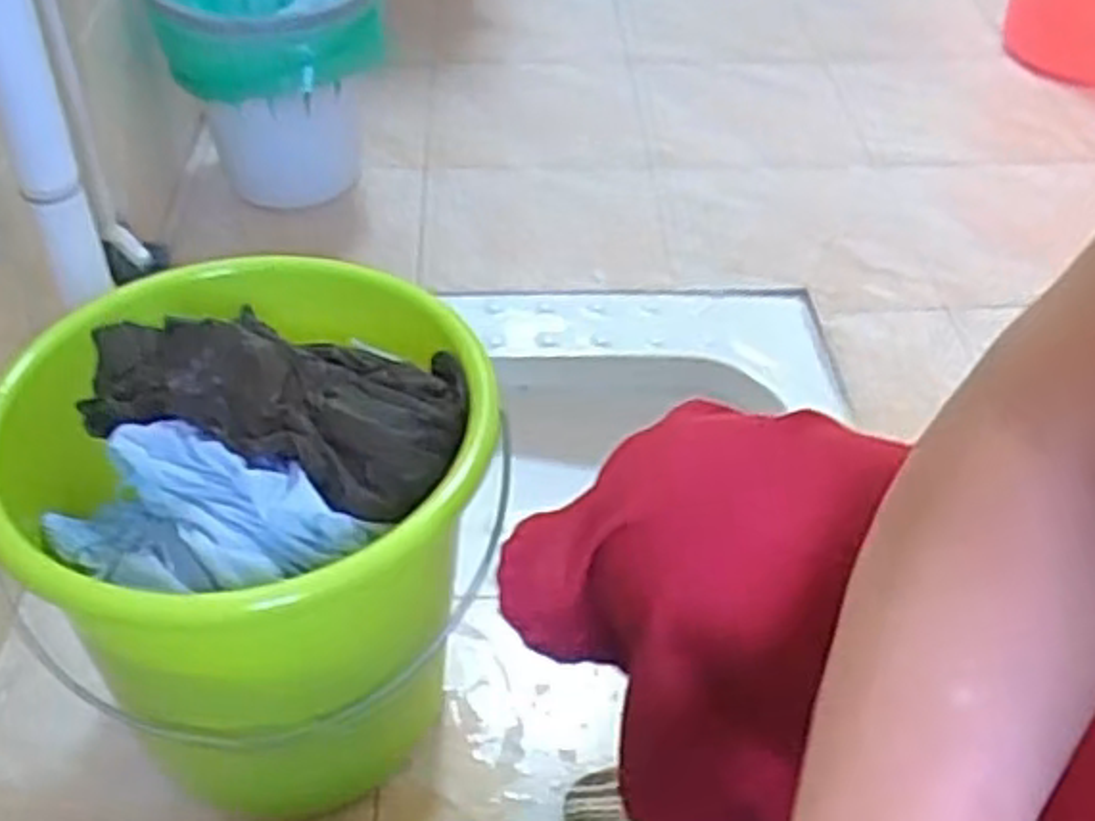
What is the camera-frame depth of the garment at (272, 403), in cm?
70.0
